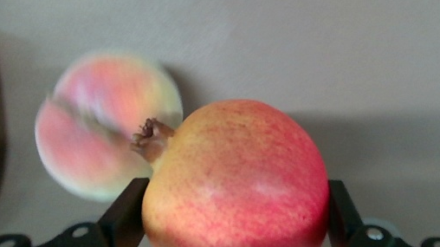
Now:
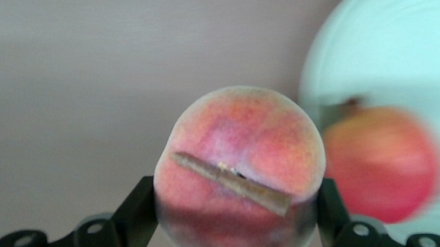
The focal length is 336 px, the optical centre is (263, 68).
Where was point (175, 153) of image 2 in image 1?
moved
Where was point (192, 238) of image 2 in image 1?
moved
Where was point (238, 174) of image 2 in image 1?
moved
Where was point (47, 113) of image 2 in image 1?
[166, 9]
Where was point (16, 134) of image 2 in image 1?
[125, 40]
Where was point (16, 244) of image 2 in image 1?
on the gripper
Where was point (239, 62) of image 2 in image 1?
out of view
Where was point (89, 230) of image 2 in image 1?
on the gripper
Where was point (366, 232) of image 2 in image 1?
on the gripper
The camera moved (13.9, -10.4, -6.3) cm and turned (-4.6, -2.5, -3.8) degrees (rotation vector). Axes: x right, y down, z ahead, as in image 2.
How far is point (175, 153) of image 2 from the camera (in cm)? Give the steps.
In image 1: it moved, so can't triangulate
Depth ≈ 13.1 cm
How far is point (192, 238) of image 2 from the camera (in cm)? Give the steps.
In image 1: it moved, so can't triangulate
Depth ≈ 12.3 cm
